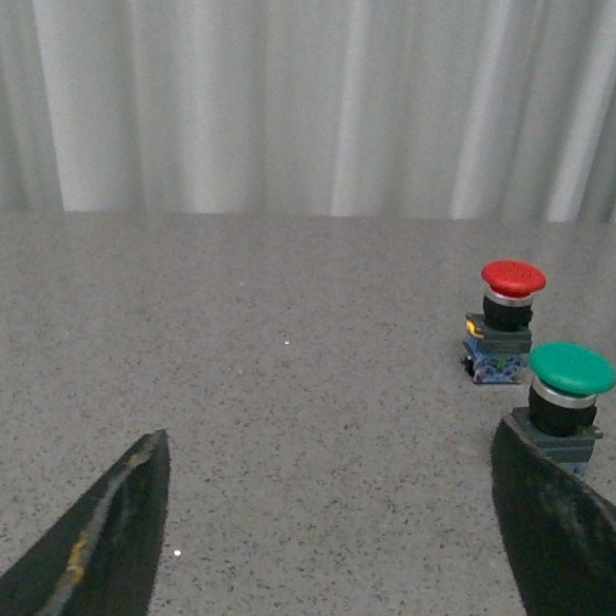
Can you estimate how wide the red button at x=512, y=278 actually is? Report lengths in millimeters. Digits only.
36

Is the red button at x=512, y=278 nearer to the camera than the green button at x=572, y=368, or the other way round?
green button

